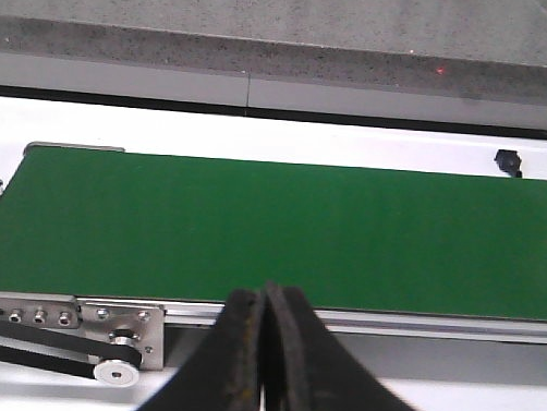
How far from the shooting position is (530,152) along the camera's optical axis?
622 mm

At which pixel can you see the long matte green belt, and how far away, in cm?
(293, 236), 38.0 cm

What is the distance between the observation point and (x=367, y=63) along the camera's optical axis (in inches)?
22.59

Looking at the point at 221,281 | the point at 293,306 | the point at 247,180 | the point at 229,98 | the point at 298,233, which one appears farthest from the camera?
the point at 229,98

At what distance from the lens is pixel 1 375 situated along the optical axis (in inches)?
13.86

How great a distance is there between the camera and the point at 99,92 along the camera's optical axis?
607 millimetres

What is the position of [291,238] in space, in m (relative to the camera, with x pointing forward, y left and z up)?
(0.378, -0.013, -0.023)

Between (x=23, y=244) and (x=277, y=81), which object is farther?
(x=277, y=81)

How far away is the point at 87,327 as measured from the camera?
333 mm

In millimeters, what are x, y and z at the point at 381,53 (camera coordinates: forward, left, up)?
(566, -114, 160)

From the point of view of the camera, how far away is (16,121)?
56.5 cm

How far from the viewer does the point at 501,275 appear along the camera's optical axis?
1.216ft

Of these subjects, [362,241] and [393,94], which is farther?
[393,94]

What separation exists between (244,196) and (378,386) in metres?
0.331

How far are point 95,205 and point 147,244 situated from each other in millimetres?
55

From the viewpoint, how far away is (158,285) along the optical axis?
0.334 metres

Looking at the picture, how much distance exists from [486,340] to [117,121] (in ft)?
1.400

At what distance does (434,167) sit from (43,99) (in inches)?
17.41
